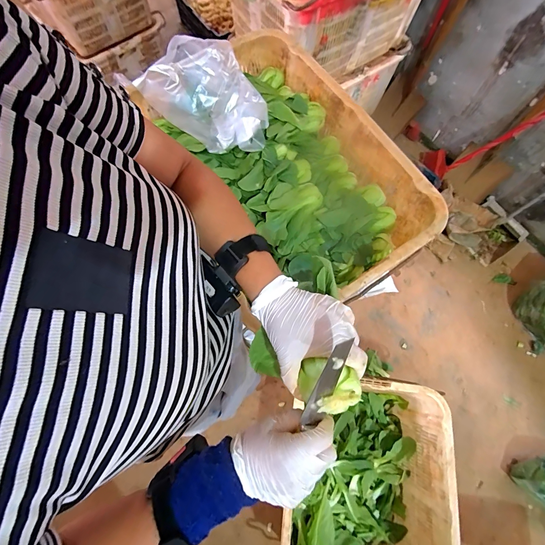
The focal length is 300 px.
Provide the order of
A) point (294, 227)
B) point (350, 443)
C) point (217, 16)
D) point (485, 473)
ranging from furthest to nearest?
point (217, 16)
point (485, 473)
point (350, 443)
point (294, 227)

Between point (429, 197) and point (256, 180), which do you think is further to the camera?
point (256, 180)

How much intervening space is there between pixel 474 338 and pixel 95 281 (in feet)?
5.208

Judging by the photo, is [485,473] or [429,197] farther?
[485,473]

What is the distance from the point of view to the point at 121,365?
0.215m

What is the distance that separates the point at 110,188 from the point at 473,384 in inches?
61.91

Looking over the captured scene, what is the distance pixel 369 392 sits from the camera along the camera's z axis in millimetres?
1235

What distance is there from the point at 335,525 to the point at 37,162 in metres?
1.273

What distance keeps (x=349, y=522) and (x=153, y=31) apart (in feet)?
7.317

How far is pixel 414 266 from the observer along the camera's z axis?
148.4 centimetres

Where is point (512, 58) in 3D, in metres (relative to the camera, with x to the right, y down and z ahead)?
(0.913, -0.815, 1.143)

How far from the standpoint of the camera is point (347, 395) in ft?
0.958

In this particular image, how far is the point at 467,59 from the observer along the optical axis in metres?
1.250

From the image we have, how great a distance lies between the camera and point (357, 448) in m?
1.089

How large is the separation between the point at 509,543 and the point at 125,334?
5.124 ft

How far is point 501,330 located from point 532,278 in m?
0.309

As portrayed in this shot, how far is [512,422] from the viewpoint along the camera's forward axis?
48.89 inches

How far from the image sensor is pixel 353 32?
1.000m

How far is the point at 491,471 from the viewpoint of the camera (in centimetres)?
118.3

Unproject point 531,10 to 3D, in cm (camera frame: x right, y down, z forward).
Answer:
(88.9, -89.8, 102.9)

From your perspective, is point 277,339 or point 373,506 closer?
point 277,339

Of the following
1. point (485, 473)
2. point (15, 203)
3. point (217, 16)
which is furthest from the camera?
point (217, 16)

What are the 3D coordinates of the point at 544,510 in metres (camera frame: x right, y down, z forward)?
(0.990, 0.868, 1.093)
